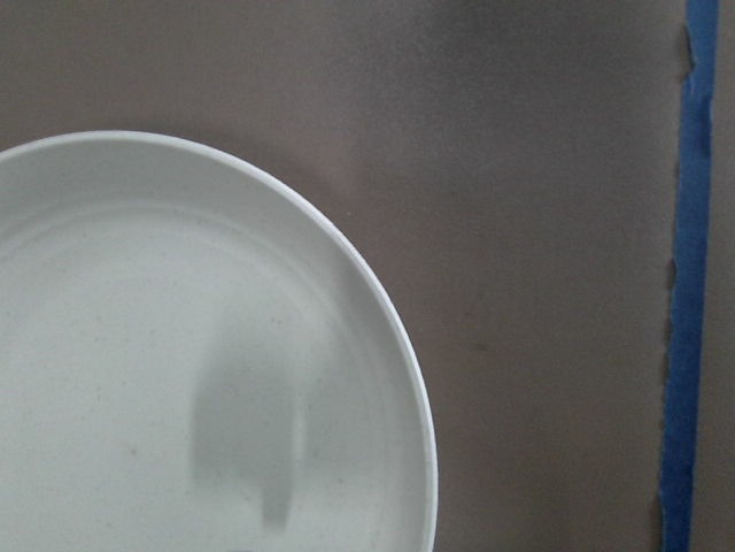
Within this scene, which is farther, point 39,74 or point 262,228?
point 39,74

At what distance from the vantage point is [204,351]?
0.584 feet

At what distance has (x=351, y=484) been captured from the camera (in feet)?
0.55

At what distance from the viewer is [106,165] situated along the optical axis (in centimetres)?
16.5

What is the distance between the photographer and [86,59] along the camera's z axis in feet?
0.63

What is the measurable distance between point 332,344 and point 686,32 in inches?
5.97

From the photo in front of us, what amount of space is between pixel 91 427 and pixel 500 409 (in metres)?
0.14

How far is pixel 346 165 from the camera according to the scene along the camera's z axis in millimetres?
180

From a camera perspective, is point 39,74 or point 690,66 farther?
point 39,74

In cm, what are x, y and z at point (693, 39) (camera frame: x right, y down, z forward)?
(10.4, -7.6, 17.0)

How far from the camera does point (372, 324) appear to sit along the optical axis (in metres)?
0.16

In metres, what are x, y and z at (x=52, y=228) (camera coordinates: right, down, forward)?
(-0.105, -0.015, 0.176)

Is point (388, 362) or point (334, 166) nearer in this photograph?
point (388, 362)

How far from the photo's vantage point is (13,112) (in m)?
0.20

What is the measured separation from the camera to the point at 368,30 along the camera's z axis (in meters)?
0.18

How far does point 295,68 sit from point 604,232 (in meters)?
0.12

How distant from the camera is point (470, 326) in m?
0.17

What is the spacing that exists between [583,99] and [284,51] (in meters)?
0.10

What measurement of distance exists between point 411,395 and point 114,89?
5.90 inches

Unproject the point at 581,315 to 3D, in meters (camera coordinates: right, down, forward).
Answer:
(0.068, 0.013, 0.170)

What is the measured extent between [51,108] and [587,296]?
199 mm
